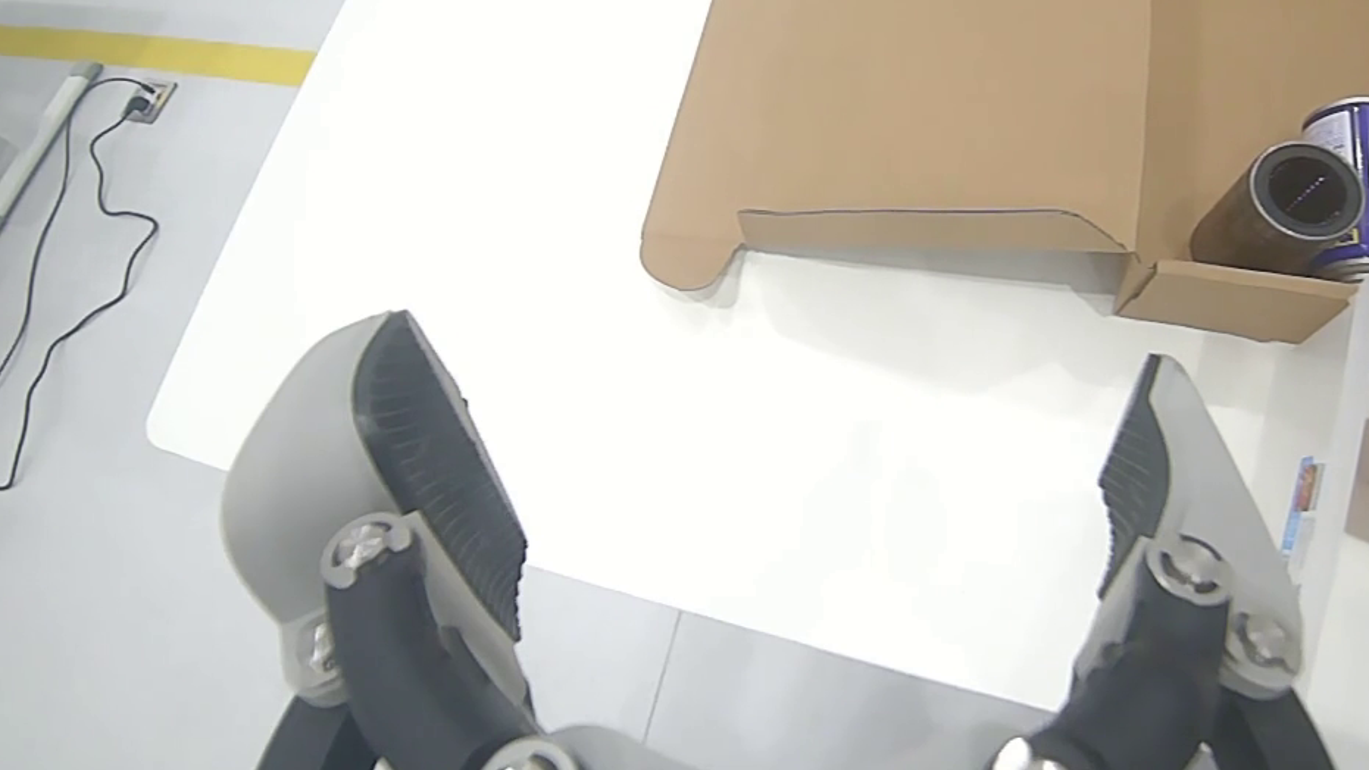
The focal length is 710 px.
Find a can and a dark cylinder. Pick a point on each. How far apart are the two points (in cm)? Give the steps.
Can: at (1359, 127), depth ≈ 34.2 cm
Dark cylinder: at (1293, 202), depth ≈ 32.7 cm
Difference across the image ≈ 6.3 cm
Depth difference = 34.2 - 32.7 = 1.5 cm
Straight-line distance = sqrt(difference across the image^2 + depth difference^2) = sqrt(6.3^2 + 1.5^2) = 6.5 cm
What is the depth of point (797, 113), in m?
0.421
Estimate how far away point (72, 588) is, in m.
1.244
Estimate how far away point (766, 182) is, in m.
0.411
